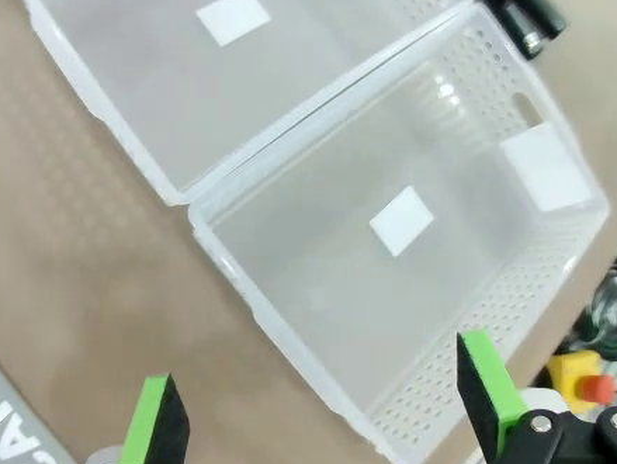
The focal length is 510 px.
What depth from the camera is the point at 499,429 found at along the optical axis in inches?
4.00

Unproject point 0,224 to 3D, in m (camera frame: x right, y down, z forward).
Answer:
(-0.202, -0.004, 0.294)

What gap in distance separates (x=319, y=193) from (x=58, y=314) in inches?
8.00

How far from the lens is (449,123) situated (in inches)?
16.87

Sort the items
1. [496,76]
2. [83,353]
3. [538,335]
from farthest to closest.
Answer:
[538,335]
[496,76]
[83,353]

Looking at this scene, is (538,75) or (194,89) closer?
(194,89)

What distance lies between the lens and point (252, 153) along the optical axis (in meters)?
0.286

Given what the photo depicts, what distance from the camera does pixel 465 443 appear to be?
39.8cm

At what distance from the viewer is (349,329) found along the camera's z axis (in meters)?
0.370

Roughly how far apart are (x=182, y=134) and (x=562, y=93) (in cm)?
40.9

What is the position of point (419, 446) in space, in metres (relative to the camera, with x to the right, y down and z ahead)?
(0.071, 0.138, 0.303)

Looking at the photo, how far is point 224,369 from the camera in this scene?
336 millimetres

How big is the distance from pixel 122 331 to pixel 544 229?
1.196ft

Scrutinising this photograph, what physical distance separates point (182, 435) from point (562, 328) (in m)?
0.433

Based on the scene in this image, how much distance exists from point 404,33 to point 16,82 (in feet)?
1.054

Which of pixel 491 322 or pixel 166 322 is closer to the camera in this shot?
pixel 166 322

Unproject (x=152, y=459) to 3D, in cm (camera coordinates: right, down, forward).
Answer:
(-3.6, 5.3, 10.8)

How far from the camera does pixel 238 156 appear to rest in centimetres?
28.4

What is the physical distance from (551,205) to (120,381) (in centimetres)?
39.0

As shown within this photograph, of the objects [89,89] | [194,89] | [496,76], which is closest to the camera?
[89,89]

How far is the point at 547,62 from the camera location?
19.60 inches

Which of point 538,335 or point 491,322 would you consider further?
point 538,335

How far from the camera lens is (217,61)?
360 millimetres
